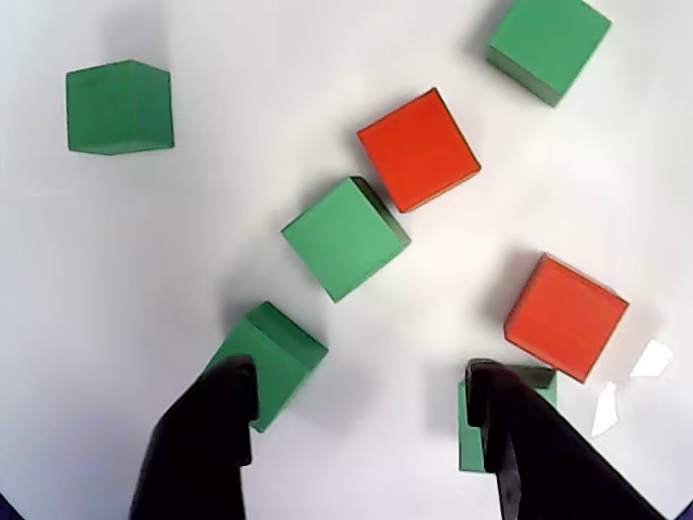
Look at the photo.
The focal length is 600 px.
**Question:** Guess how far the point at column 650, row 224 is from the lens. No need to be exact.
**Answer:** Around 6 in.

**Question:** Work out how far the point at column 54, row 200 is from the camera's viewpoint. No need to be exact.
**Answer:** 7 in or so.

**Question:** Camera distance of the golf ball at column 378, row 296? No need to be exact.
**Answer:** This photo doesn't show any golf ball.

